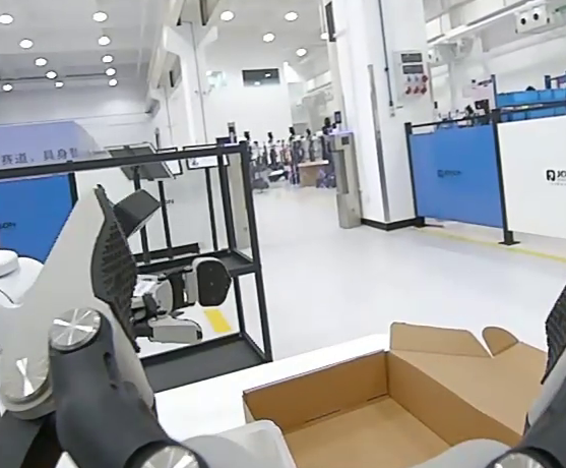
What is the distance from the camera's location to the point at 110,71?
589.2cm

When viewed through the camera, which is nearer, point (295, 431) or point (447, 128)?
point (295, 431)

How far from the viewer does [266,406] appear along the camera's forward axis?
65.1 centimetres

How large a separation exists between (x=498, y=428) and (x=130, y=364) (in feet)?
1.731

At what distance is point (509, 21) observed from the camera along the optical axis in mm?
4870

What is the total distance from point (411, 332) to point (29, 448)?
0.697 m

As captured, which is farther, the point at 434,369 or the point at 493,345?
the point at 493,345

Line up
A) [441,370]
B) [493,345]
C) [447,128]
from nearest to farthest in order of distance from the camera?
[441,370] < [493,345] < [447,128]

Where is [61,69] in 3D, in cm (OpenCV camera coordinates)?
(-256.7, -189.4, 592.6)

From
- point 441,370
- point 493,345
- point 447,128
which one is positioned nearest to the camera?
point 441,370

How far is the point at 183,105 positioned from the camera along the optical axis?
208.66 inches

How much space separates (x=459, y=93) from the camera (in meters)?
5.039

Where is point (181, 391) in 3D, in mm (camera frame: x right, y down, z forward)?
(-153, 233, 834)

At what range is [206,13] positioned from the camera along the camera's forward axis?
17.265 ft

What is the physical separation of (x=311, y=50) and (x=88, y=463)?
5374 millimetres

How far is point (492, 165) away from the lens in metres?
3.175

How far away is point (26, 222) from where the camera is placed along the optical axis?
2208 millimetres

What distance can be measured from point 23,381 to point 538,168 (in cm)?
333.0

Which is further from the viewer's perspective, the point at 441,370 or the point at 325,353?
the point at 325,353

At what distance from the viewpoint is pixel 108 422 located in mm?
79

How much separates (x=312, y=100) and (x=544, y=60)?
2.647 m

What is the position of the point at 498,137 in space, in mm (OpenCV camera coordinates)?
(1431, -635, 3138)

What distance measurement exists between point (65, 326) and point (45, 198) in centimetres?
232.4
